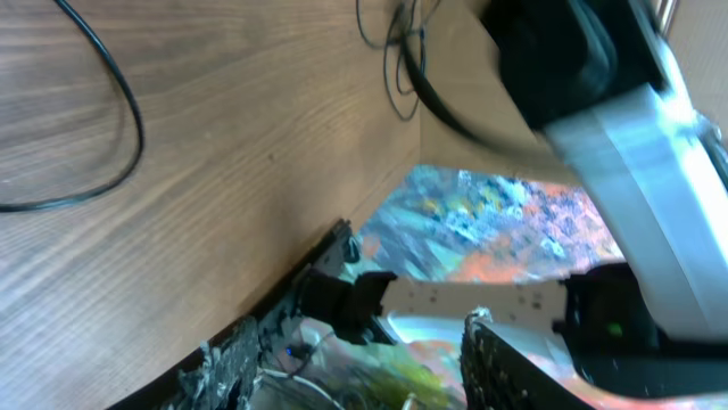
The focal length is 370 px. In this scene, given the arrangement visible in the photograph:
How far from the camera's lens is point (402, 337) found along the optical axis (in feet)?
1.378

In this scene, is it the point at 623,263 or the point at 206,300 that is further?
the point at 206,300

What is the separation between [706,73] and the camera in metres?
0.645

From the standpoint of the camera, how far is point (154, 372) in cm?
35.4

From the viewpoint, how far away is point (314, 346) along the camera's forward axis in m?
1.731

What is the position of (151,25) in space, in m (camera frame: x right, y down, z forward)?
(-0.171, -0.144, 0.294)

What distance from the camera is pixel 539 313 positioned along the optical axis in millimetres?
319

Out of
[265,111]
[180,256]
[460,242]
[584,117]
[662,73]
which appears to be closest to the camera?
[662,73]

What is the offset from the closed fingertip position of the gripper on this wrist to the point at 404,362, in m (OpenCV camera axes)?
(0.159, 0.597, 1.386)

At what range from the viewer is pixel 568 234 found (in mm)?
912

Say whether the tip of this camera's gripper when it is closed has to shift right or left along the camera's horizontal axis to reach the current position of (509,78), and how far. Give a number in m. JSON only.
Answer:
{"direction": "right", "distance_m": 0.066}

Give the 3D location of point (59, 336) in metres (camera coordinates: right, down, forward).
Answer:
(-0.229, 0.098, 0.275)

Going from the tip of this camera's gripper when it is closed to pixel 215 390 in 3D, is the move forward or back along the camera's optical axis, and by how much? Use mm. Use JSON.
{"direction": "back", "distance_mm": 26}

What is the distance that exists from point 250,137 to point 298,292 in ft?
0.704

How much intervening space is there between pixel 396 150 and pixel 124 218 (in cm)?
59.1

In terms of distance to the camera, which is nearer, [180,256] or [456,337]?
[180,256]

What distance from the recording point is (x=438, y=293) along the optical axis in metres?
0.398

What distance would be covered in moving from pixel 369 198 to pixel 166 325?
446 millimetres

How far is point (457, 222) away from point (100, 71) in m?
0.907

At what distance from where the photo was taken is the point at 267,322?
459 mm

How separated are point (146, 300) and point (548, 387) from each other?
36.0 centimetres

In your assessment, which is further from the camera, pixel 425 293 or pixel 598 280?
pixel 425 293

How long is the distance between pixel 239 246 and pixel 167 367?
0.140m

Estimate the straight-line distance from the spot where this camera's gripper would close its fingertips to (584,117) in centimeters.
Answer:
14.9

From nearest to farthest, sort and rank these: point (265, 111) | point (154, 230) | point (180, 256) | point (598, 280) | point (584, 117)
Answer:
point (584, 117) < point (598, 280) < point (154, 230) < point (180, 256) < point (265, 111)

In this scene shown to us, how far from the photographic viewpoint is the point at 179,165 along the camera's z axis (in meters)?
0.340

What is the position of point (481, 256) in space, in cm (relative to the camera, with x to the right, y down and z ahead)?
(33.4, 14.7, 105.9)
